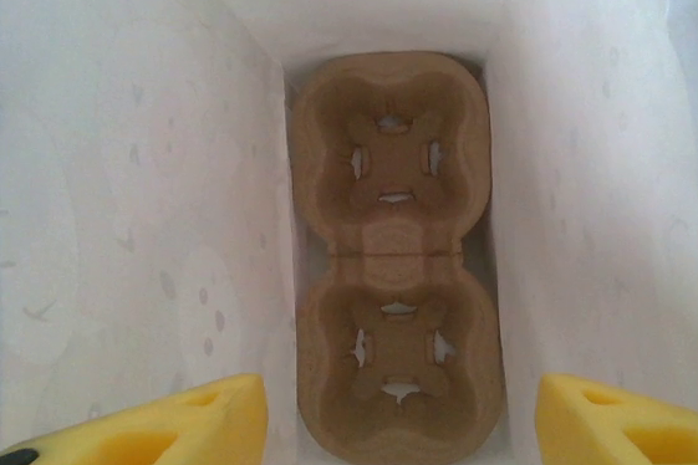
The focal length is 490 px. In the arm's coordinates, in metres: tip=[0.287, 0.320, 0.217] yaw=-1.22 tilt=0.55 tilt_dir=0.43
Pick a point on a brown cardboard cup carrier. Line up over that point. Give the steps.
Brown cardboard cup carrier: at (396, 320)
Where the gripper would land: (412, 306)
Offset right in the picture ≈ -0.010 m
Offset up in the picture ≈ -0.009 m
Picture right, in the arm's axes = (cos(yaw), sin(yaw)) = (cos(-1.22), sin(-1.22)) = (0.344, -0.939)
Picture up, in the arm's axes = (-sin(yaw), cos(yaw)) = (0.939, 0.344)
Move = offset right × picture right + offset up × picture up = -0.010 × (0.344, -0.939) + (-0.009) × (0.939, 0.344) = (-0.012, 0.006) m
Goal = tip + move = (0.287, 0.320) + (-0.012, 0.006) = (0.275, 0.326) m
Distance to move = √((-0.012)² + 0.006²) = 0.013 m
Lined up to begin with (within 0.02 m)? 0.013 < 0.02, so yes
